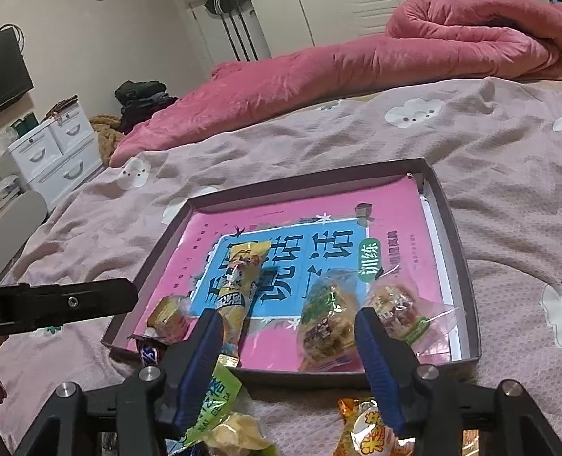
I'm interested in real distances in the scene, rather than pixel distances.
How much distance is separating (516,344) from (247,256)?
21.9 centimetres

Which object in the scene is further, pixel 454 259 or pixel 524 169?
pixel 524 169

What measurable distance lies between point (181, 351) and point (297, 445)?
0.121 m

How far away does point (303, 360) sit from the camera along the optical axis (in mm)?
186

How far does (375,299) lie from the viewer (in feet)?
0.587

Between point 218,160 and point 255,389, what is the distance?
0.397 m

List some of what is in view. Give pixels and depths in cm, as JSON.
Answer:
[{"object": "green packet", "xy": [217, 404], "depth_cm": 15.8}, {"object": "rumpled pink duvet", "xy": [392, 57], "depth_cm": 59.0}, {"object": "long yellow snack bar", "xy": [241, 287], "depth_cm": 24.0}, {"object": "shallow dark tray", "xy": [455, 247], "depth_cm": 19.7}, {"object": "small gold candy", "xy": [170, 316], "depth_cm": 24.0}, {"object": "orange packet", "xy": [368, 438], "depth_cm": 12.4}]

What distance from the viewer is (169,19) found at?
247.0cm

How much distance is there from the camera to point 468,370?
133mm

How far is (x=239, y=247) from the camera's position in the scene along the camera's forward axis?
0.267 m

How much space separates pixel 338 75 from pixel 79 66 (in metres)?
2.030

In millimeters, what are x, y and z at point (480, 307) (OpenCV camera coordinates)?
(143, 57, 176)

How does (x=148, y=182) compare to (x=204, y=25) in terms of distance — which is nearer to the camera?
(x=148, y=182)

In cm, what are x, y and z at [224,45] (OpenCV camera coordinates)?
(-65.5, -207.4, 290.9)

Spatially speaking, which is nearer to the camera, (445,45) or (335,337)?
(335,337)

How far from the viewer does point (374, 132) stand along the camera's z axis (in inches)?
16.00

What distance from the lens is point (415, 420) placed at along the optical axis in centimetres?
5.9

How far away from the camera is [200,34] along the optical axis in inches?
111.24
